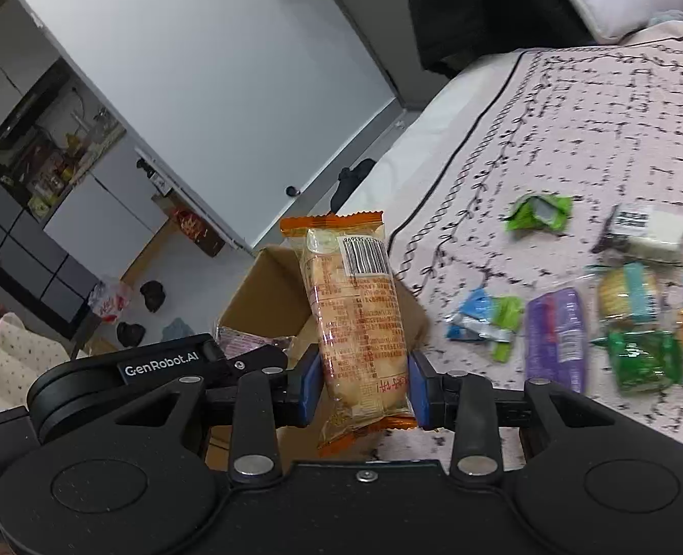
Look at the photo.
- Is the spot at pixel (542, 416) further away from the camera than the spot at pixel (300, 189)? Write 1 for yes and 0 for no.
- 0
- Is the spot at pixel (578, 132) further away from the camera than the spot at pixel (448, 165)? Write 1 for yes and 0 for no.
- 0
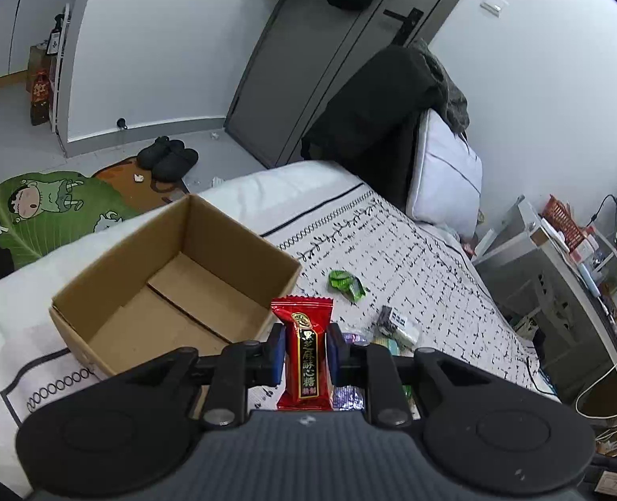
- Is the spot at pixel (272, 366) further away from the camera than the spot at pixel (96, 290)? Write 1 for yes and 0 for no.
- 0
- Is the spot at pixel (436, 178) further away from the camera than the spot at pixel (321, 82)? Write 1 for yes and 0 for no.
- 0
